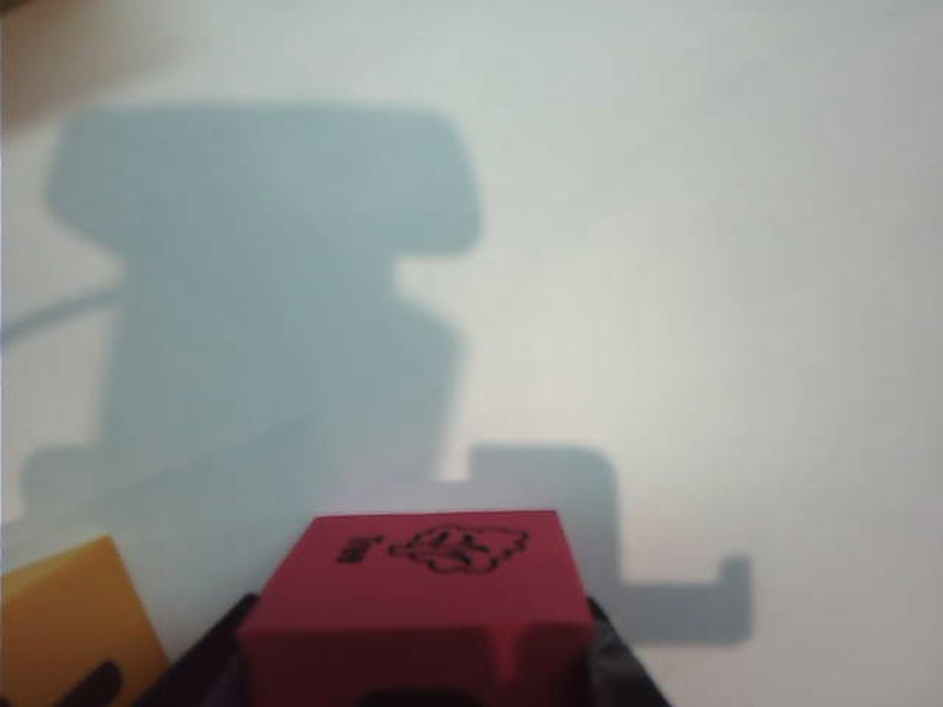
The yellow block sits 4.9 in from the camera.
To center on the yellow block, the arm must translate left.
